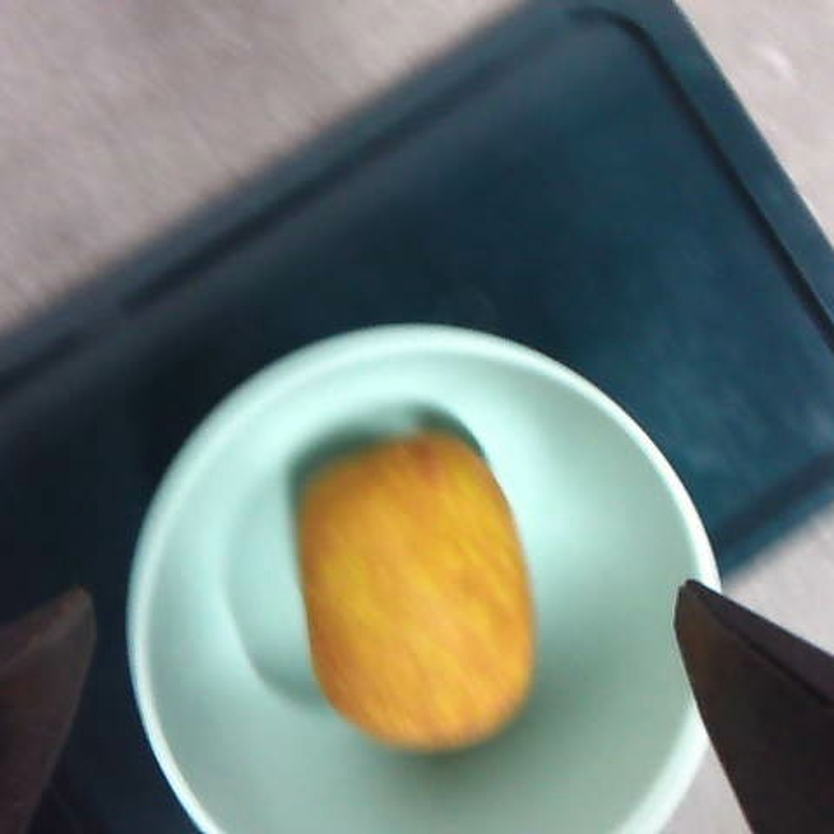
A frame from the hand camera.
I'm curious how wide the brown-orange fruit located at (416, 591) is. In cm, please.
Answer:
Maybe 5.4 cm.
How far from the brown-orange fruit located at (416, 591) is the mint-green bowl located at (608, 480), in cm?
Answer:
It comes to 5.2 cm.
